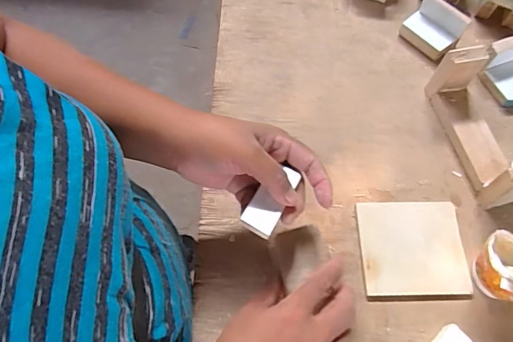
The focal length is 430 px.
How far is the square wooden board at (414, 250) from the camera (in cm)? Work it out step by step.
Edge pixels: (359, 250), (464, 250)
Actual size ≈ 10.4 cm
Size in pixels = 464 - 359 = 105 px
Depth = focal length * actual size / size in pixels = 430 * 10.4 / 105 = 42.6 cm
